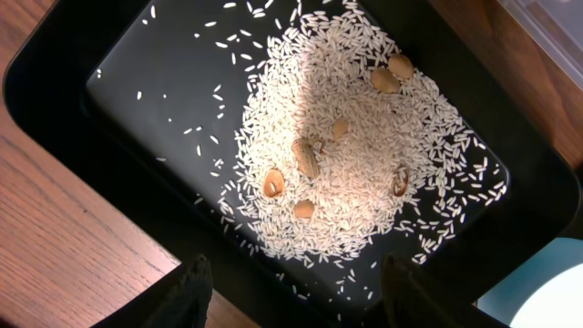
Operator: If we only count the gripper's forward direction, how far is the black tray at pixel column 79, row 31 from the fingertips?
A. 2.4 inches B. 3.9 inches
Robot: B.
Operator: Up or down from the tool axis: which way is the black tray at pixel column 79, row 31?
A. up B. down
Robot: A.
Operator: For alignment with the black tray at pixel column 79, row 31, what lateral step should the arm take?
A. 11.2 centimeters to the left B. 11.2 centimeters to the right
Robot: A.
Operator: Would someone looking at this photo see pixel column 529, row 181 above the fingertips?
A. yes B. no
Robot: A.
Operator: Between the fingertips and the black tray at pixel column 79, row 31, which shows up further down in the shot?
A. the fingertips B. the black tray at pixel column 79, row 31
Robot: A.
